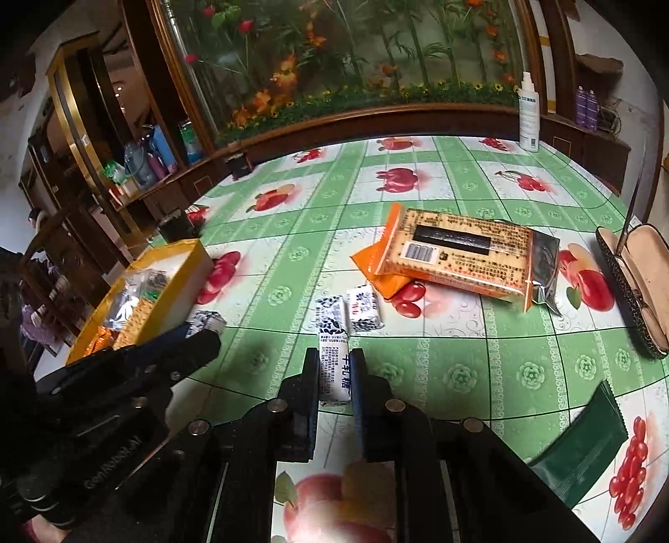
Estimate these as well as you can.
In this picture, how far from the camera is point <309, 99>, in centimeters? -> 101.5
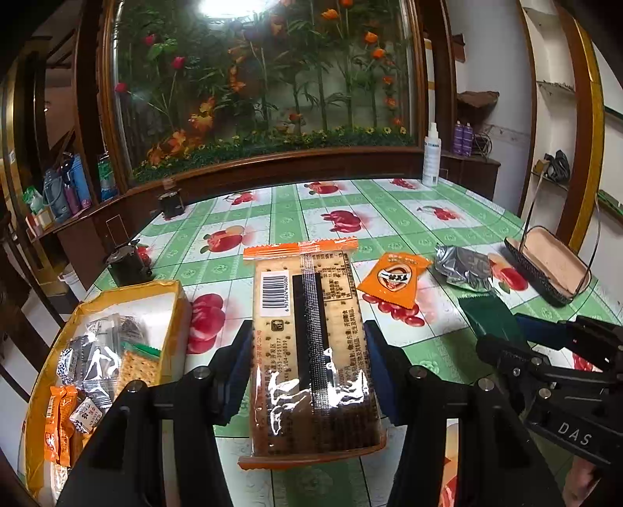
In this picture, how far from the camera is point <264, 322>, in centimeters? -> 11.1
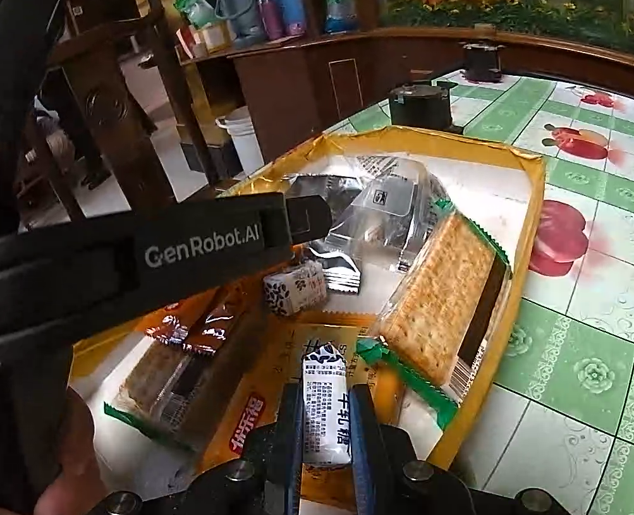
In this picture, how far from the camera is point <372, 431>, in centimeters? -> 9.2
